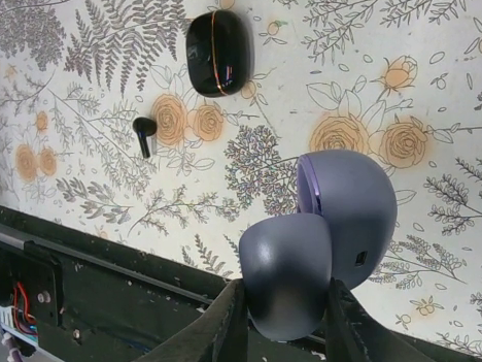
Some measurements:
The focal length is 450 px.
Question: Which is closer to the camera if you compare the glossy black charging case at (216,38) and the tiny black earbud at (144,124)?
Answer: The glossy black charging case.

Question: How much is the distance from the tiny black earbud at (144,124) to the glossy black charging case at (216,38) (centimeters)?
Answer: About 10.1 cm.

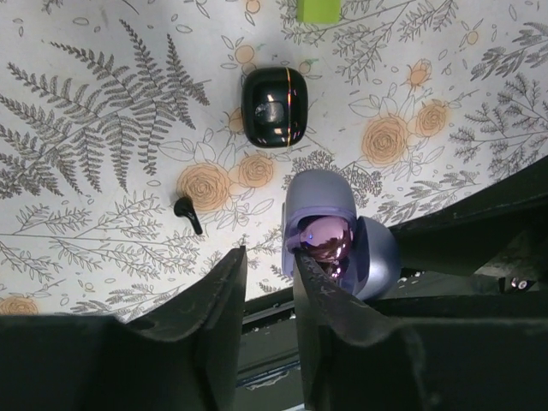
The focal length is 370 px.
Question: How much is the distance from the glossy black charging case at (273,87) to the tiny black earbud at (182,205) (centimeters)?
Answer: About 10.4 cm.

